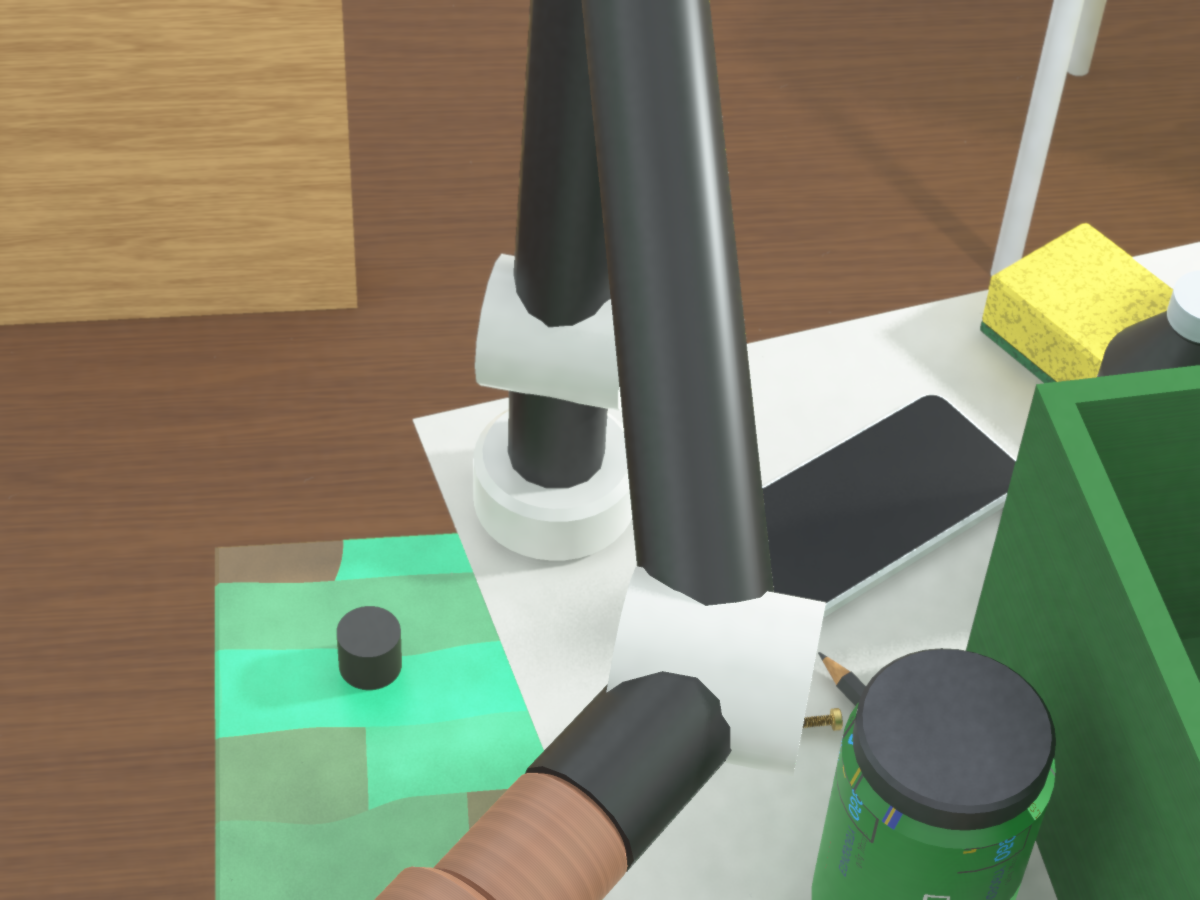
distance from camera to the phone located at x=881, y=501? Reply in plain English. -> It's roughly 41.7 inches from the lens.
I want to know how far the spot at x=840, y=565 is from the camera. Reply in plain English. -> That's 40.7 inches.
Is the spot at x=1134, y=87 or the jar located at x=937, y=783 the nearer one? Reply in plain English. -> The jar located at x=937, y=783 is nearer.
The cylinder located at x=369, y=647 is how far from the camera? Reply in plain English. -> Maybe 38.4 inches.
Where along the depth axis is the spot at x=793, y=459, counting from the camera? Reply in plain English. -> About 42.8 inches from the camera.
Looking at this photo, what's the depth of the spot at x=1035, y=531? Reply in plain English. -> Around 35.8 inches.
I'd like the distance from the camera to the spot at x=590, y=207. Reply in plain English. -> 36.0 inches, roughly.
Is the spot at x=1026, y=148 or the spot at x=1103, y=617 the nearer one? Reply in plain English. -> The spot at x=1103, y=617 is closer to the camera.
